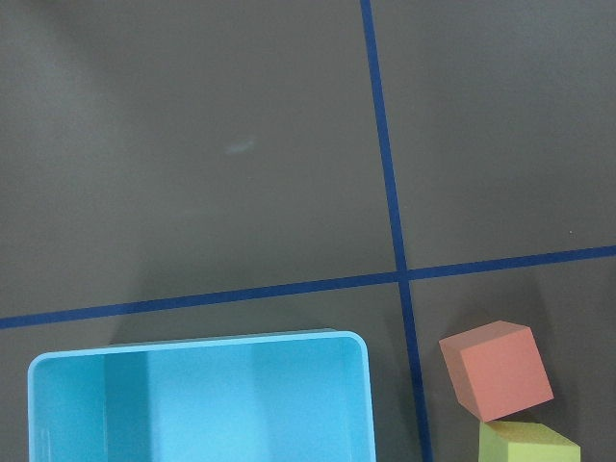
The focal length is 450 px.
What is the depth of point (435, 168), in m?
0.438
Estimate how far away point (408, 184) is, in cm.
43.7
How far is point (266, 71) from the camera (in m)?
0.444
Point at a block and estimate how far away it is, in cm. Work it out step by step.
Location: (495, 366)
Edges: (481, 326), (510, 413)
Size in the image = sqrt((510 - 481)^2 + (413 - 326)^2) = 92 px
True size: about 7.7 cm
Depth = focal length * true size / size in the image = 450 * 7.7 / 92 = 37.7 cm
